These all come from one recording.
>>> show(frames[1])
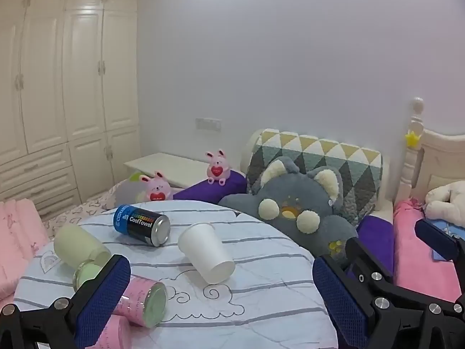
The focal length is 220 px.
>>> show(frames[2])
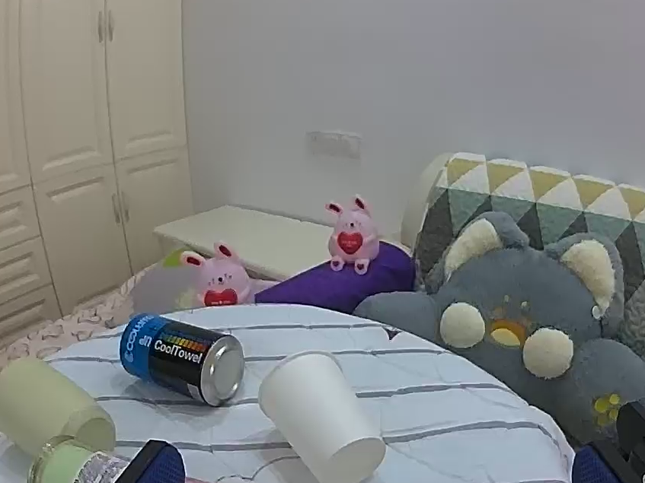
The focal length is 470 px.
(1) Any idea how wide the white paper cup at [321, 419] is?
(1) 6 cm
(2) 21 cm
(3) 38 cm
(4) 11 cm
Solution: 1
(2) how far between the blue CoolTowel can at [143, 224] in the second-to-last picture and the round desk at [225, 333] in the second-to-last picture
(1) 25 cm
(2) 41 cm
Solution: 1
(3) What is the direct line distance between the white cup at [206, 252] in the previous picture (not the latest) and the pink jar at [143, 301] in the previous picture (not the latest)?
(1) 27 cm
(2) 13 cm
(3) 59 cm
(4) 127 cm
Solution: 2
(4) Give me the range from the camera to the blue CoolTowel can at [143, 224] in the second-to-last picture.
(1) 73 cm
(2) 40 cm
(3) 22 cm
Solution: 2
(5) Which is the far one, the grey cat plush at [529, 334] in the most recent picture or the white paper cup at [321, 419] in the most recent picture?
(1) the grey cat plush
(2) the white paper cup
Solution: 1
